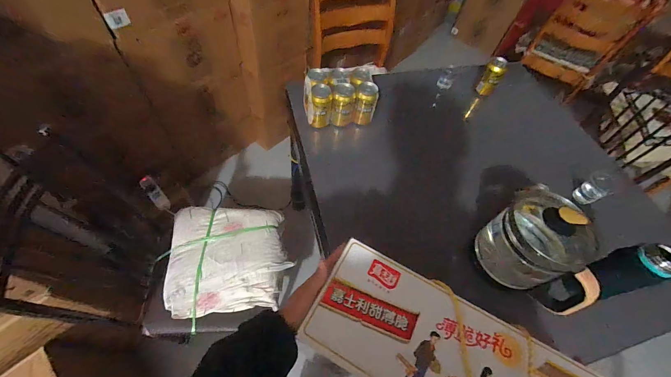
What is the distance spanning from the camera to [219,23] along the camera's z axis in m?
1.175

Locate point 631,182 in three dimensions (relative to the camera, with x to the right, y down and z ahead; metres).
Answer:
(0.767, -0.015, 0.743)

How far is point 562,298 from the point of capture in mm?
566

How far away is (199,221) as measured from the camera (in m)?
1.006

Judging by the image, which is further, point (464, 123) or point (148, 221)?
point (148, 221)

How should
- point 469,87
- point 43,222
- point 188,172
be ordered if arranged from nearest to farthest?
point 43,222
point 469,87
point 188,172

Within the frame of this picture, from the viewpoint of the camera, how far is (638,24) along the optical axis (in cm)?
168.1

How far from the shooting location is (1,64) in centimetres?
79.9

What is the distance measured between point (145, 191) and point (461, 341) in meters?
1.313

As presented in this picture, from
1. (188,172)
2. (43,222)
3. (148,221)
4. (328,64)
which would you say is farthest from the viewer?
(328,64)

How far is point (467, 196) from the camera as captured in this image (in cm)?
83.0

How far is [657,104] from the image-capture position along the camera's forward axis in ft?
4.310

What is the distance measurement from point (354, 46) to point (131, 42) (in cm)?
102.3

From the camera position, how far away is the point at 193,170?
1.491 meters

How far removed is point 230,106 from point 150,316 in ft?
3.332

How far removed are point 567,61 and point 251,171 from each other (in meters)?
2.136

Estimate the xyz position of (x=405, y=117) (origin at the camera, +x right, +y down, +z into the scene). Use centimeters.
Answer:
(27.1, -27.5, 110.7)

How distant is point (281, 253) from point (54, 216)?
1.971 feet

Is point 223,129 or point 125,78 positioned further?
point 223,129

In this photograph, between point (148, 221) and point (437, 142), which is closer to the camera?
point (437, 142)

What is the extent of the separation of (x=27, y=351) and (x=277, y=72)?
1.325m

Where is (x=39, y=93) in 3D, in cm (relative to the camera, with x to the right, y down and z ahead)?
(-93.2, -29.8, 90.3)

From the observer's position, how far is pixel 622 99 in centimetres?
152.6
